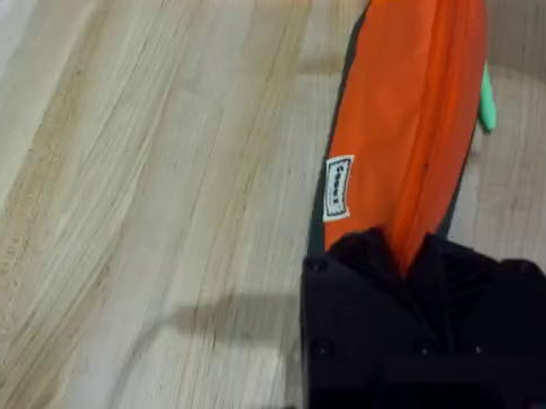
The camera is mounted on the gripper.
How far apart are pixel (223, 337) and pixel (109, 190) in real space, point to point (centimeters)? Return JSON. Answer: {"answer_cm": 13}
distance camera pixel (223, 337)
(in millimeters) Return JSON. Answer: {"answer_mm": 255}
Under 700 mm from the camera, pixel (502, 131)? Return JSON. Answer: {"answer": true}
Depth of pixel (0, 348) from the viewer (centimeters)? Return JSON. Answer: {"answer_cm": 27}
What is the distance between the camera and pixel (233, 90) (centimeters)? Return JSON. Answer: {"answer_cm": 31}
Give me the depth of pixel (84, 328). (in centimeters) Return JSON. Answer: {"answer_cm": 27}
